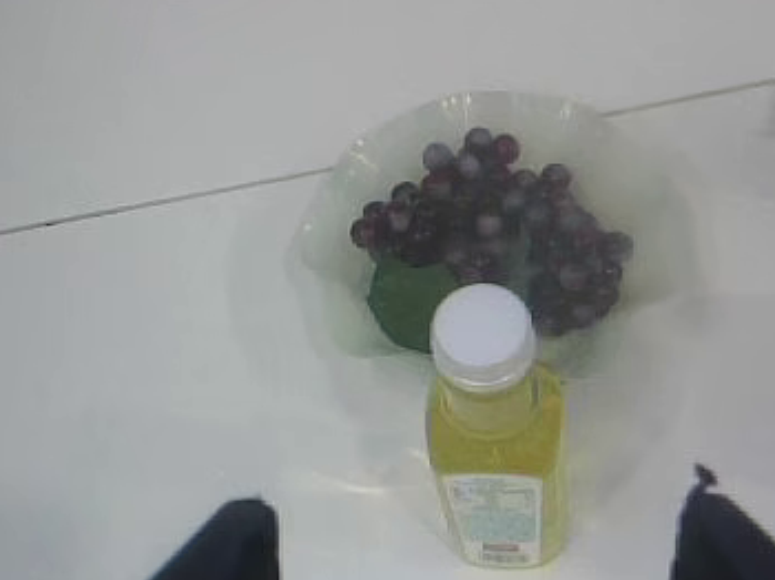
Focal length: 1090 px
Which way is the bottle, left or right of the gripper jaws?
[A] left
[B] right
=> B
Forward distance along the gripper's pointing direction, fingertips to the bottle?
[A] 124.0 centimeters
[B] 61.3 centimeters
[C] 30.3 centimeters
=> C
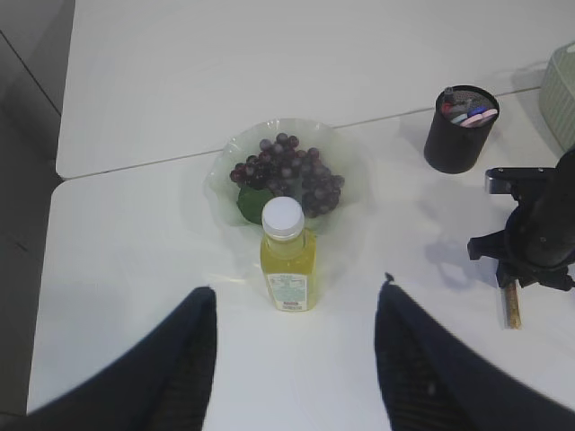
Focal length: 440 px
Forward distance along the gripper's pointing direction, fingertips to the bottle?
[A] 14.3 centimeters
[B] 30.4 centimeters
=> B
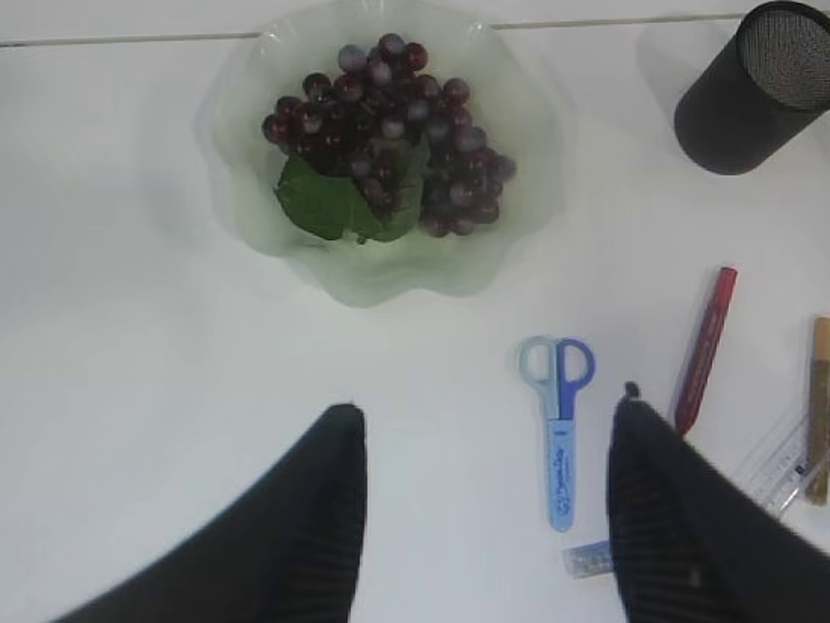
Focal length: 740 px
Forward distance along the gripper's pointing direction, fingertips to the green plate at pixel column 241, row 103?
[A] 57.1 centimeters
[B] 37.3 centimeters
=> B
